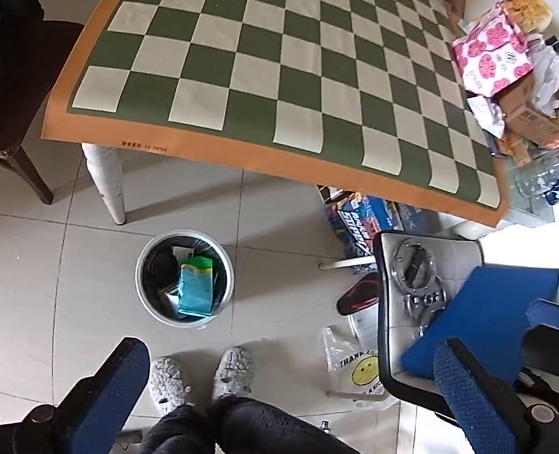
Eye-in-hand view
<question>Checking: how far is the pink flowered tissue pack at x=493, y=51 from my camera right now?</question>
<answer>Approximately 24.4 in.</answer>
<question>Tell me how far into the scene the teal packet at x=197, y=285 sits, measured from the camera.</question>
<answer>Approximately 32.9 in.</answer>
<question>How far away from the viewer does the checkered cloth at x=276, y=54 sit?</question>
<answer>Approximately 20.5 in.</answer>
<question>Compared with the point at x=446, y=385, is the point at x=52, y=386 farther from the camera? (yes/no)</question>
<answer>Yes.</answer>
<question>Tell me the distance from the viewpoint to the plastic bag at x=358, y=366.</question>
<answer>Approximately 43.6 in.</answer>
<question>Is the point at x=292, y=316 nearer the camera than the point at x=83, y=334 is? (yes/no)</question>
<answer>No.</answer>
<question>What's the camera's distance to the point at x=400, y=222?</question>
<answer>Approximately 41.5 in.</answer>
